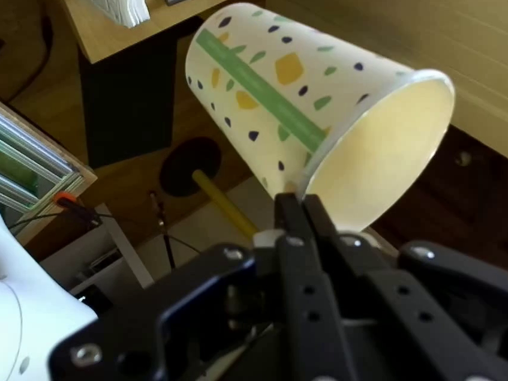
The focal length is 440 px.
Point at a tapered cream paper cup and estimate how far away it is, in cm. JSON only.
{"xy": [331, 117], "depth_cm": 15.3}
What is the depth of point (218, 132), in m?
2.185
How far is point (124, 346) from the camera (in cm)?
8.8
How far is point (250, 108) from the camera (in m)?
0.185
